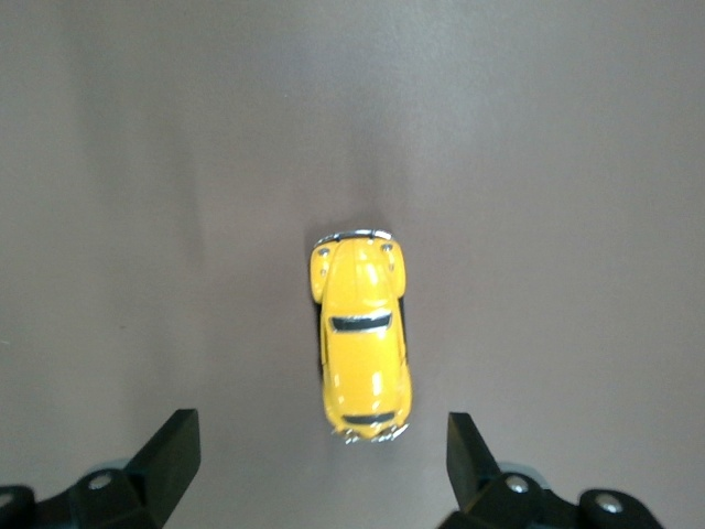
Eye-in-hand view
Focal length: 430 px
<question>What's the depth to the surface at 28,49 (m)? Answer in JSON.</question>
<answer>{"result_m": 0.203}</answer>
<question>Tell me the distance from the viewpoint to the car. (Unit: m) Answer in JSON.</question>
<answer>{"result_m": 0.198}</answer>
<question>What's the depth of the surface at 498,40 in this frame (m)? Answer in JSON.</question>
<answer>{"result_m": 0.207}</answer>
